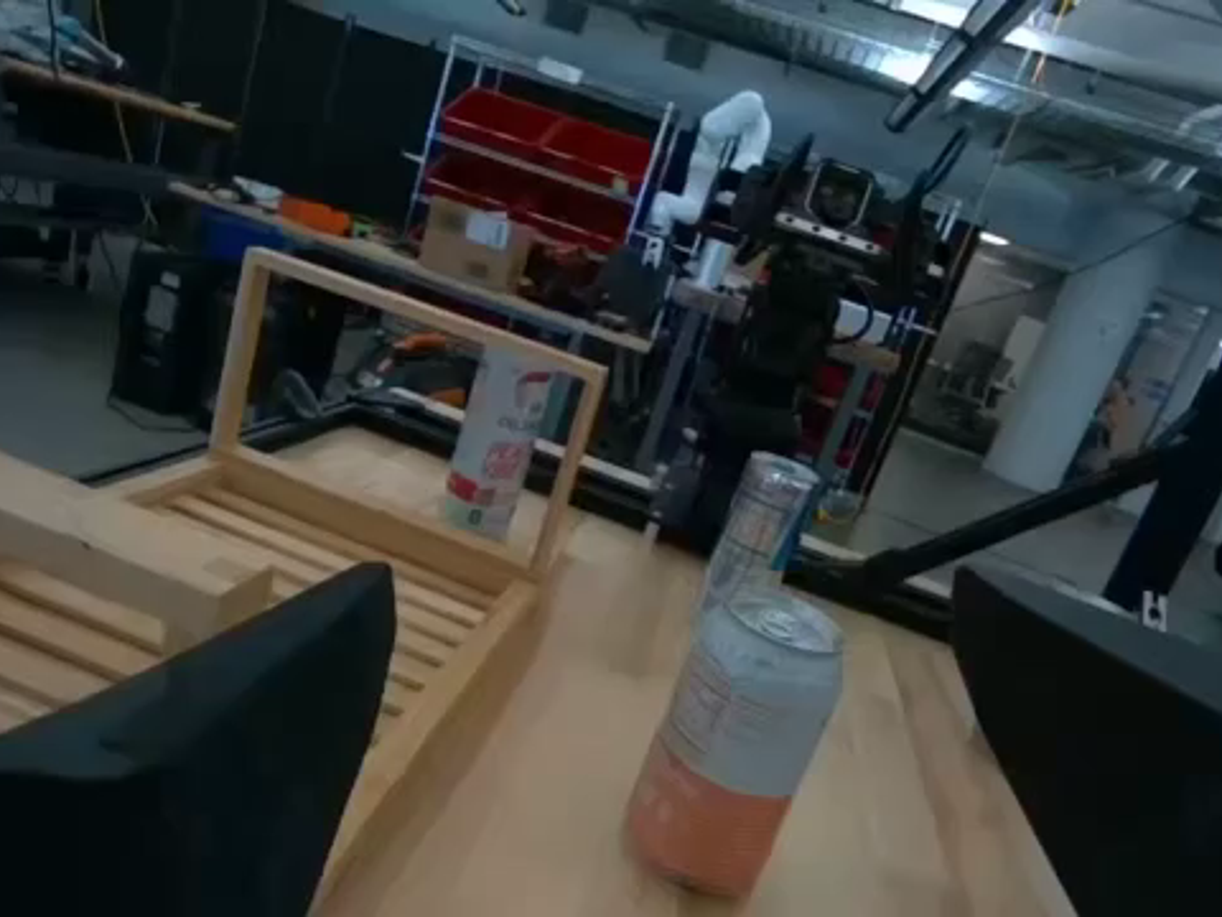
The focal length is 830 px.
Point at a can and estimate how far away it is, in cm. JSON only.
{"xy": [757, 683], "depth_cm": 32.1}
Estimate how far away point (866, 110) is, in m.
4.65
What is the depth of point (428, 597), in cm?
51.3
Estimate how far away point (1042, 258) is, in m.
4.45
